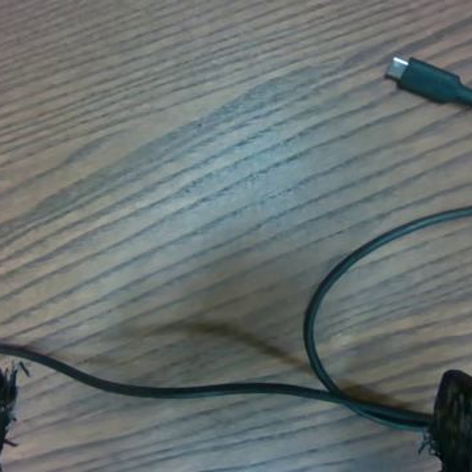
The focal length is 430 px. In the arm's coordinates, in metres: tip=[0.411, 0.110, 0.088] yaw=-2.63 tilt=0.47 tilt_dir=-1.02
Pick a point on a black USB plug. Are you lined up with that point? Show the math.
Black USB plug: pixel (422, 79)
Where the gripper would land: (236, 321)
Error right in the image ~ 0.082 m
Error up in the image ~ 0.107 m
Image right, in the arm's axes = (cos(yaw), sin(yaw)) = (cos(-2.63), sin(-2.63)) = (-0.872, -0.490)
Image up, in the arm's axes = (-sin(yaw), cos(yaw)) = (0.490, -0.872)
Move = error right * image right + error up * image up = 0.082 * (-0.872, -0.490) + 0.107 * (0.490, -0.872) = (-0.019, -0.133) m
New position = tip + move = (0.411, 0.110) + (-0.019, -0.133) = (0.392, -0.023) m
Distance to move = sqrt((-0.019)**2 + (-0.133)**2) = 0.134 m
Lined up (within 0.02 m)? 0.134 >= 0.02, so no
